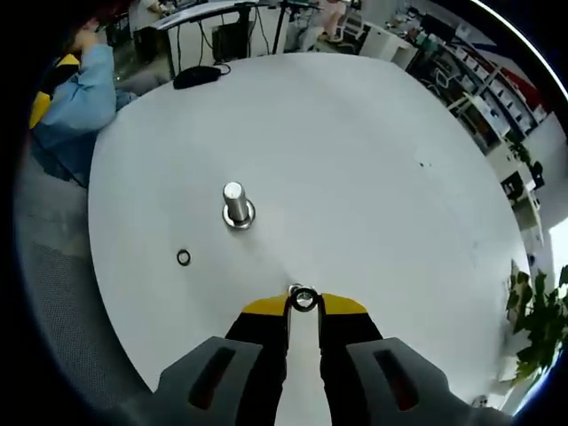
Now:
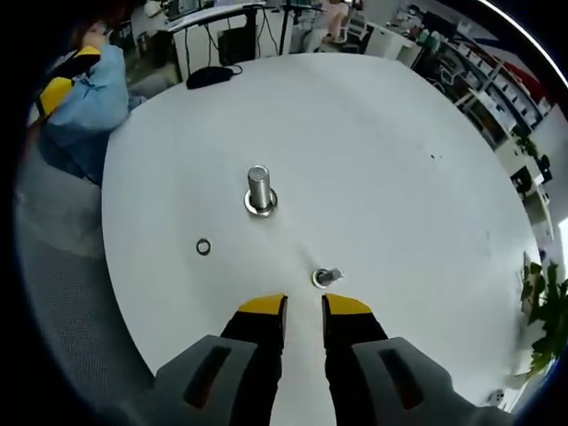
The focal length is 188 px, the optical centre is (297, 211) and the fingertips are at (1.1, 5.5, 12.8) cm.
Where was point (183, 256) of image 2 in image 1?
[164, 265]
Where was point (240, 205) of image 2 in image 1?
[219, 217]
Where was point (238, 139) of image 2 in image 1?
[221, 146]
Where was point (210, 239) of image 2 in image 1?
[189, 250]
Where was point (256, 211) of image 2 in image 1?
[234, 224]
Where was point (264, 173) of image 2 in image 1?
[240, 191]
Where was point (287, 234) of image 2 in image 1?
[265, 247]
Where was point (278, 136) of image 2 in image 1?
[262, 142]
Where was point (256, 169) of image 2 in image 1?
[232, 187]
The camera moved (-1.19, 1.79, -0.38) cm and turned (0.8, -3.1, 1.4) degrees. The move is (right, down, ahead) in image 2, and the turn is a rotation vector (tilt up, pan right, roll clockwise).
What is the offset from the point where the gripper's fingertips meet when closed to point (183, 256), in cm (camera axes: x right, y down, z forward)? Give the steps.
In image 1: (164, 265)
Lens distortion: too large to triangulate
Depth: about 18.0 cm
Right of the camera: about -13.0 cm
Down from the camera: about 5.0 cm
Offset = (right, down, depth) - fingertips = (-13.0, 5.0, 18.0) - (1.1, 5.5, 12.8) = (-14.1, -0.5, 5.2) cm
Would the fingertips close on that exact spot? no
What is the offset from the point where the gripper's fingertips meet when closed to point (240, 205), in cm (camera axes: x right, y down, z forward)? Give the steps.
In image 1: (219, 217)
Lens distortion: small
Without the rotation = (219, 217) rotated by (-0.8, 3.1, -1.4) degrees = (231, 221)
Parallax in y = 221 - 205 = 16 px
Pixels from centre = 221 - 211 = 10 px
Depth = (focal length * move down - pixels from centre * move ahead) / parallax = (188 * 1.79 - 10 * (-0.38)) / 16 = (336.52 - (-3.8)) / 16 = 340.32 / 16 = 21.3 cm
Right of the camera = (x - centre x) * depth / focal length = (240 - 297) * 21.3 / 188 = -6.5 cm
Down from the camera = (y - centre y) * depth / focal length = (205 - 211) * 21.3 / 188 = -0.7 cm
Offset = (right, down, depth) - fingertips = (-6.5, -0.7, 21.3) - (1.1, 5.5, 12.8) = (-7.6, -6.2, 8.5) cm
Would the fingertips close on that exact spot? no
